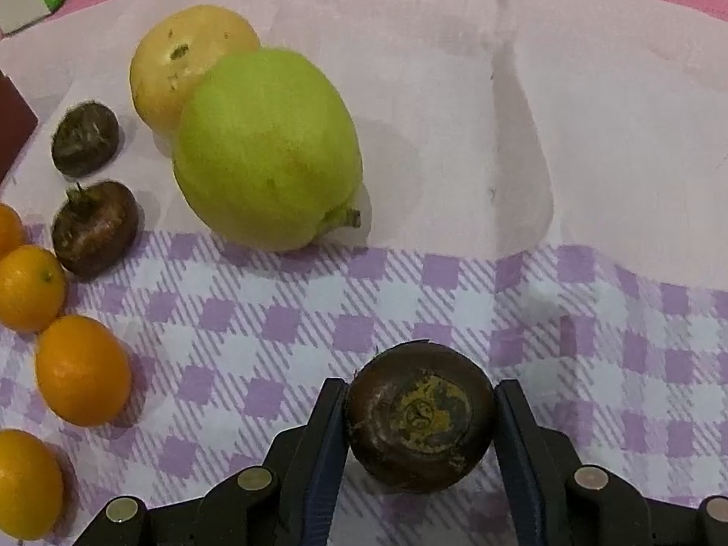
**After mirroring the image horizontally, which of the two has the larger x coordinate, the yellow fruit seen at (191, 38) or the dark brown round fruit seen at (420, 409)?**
the yellow fruit

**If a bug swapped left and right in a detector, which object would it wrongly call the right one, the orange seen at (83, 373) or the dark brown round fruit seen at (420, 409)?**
the orange

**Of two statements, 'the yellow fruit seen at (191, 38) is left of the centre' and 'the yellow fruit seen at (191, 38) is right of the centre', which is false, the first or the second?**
the second

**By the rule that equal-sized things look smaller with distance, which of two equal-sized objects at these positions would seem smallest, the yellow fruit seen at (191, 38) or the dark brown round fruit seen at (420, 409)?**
the yellow fruit

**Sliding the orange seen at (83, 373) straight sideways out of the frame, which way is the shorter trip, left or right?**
left

